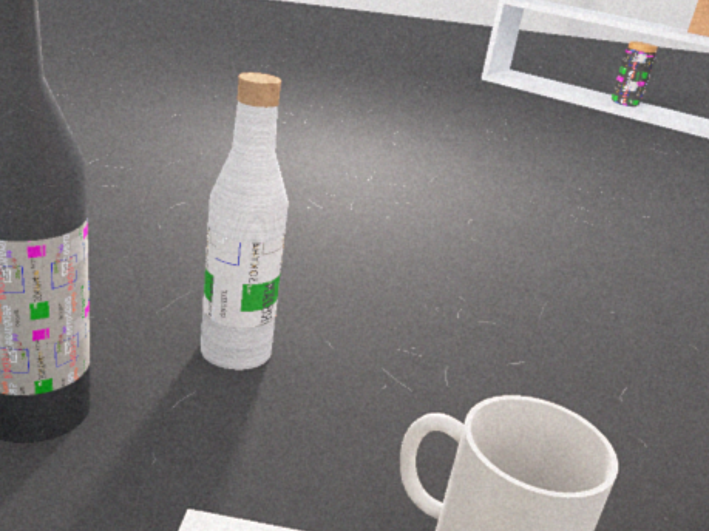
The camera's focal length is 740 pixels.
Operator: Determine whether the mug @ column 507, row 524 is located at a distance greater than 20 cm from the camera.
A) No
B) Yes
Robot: B) Yes
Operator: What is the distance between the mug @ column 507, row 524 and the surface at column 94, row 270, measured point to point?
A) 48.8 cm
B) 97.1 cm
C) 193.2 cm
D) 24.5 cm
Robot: A) 48.8 cm
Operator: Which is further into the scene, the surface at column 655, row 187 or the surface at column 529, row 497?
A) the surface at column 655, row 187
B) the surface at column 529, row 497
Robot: A) the surface at column 655, row 187
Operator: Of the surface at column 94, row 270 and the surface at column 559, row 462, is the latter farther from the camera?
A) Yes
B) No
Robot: B) No
